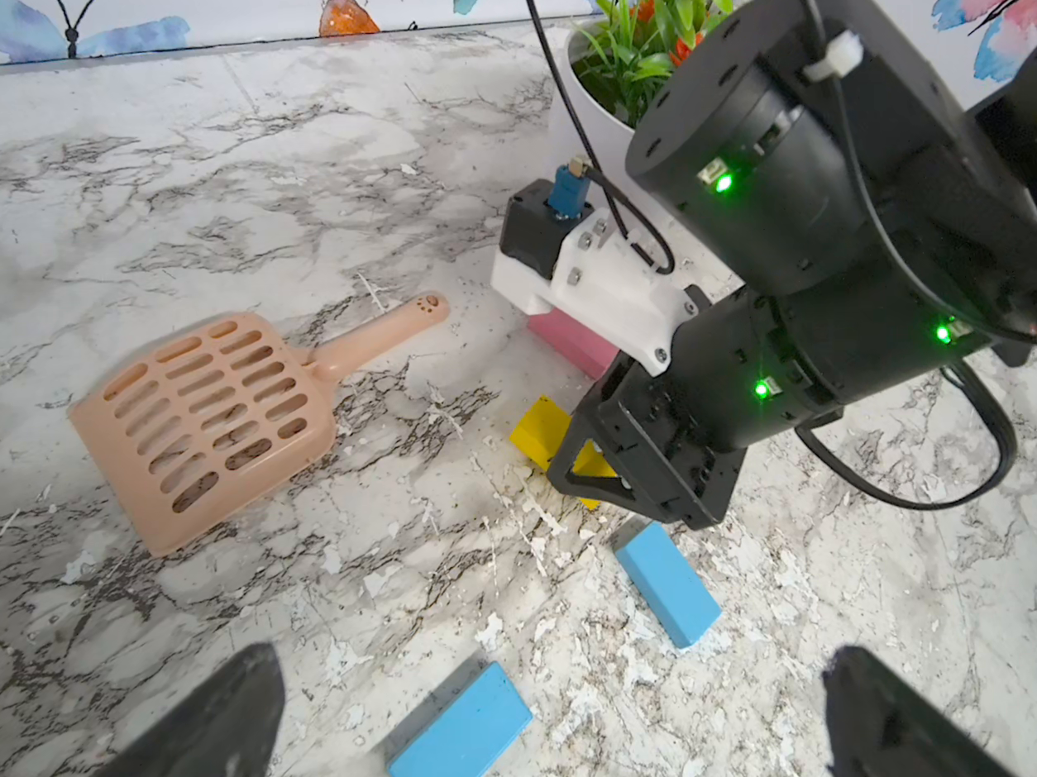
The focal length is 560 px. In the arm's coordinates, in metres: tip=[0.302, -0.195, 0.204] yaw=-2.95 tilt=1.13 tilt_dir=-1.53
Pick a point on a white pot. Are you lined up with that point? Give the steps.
White pot: pixel (595, 94)
Where the gripper would land if lowered vertically: (423, 741)
Gap right in the image ~ 0.058 m
Gap up in the image ~ 0.323 m
Image right, in the arm's axes = (cos(yaw), sin(yaw)) = (cos(-2.95), sin(-2.95)) = (-0.982, -0.190)
Image up, in the arm's axes = (-sin(yaw), cos(yaw)) = (0.190, -0.982)
Move = gap right * image right + gap up * image up = 0.058 * (-0.982, -0.190) + 0.323 * (0.190, -0.982) = (0.004, -0.328) m
Target = tip + move = (0.302, -0.195) + (0.004, -0.328) = (0.306, -0.523) m
Distance to move = sqrt(0.004**2 + (-0.328)**2) = 0.328 m
Lined up (within 0.02 m)? 0.328 >= 0.02, so no
